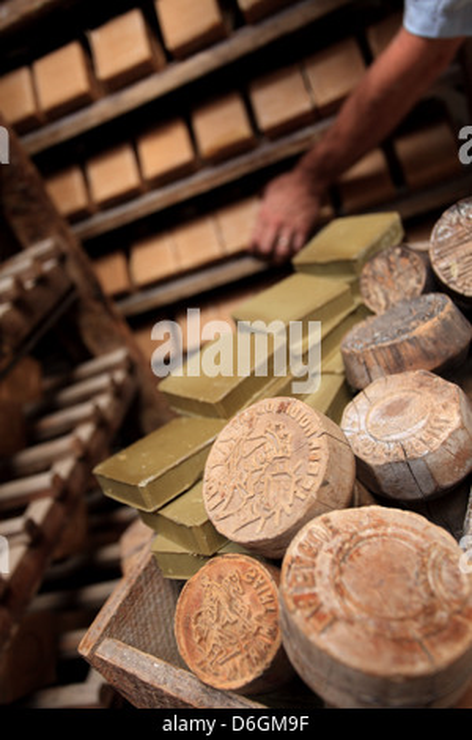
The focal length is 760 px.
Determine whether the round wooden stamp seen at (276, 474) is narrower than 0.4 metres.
yes
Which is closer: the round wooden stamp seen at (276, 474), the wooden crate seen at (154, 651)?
the round wooden stamp
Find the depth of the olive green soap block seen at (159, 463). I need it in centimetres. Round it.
96 centimetres
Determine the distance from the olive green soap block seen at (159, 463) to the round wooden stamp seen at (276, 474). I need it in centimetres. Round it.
21 centimetres
